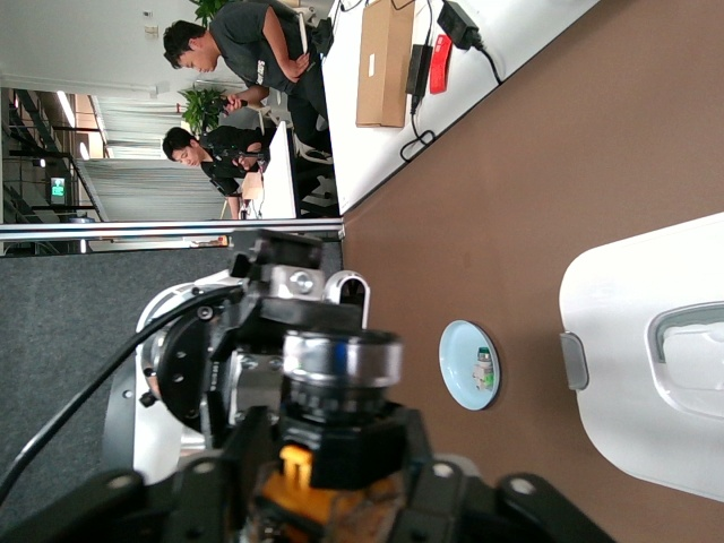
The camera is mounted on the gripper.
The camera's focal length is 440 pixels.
Judging by eye, the spot at [28, 384] is 1196 mm from the camera.
Along the camera's viewing axis, the spot at [166, 455] is 273 mm out.
The spot at [584, 88] is at a depth of 634 mm.
The extra depth of the spot at [128, 234] over the spot at [163, 436] is 984 mm.
Out of the spot at [536, 232] and the spot at [425, 250], closest to the camera is the spot at [536, 232].
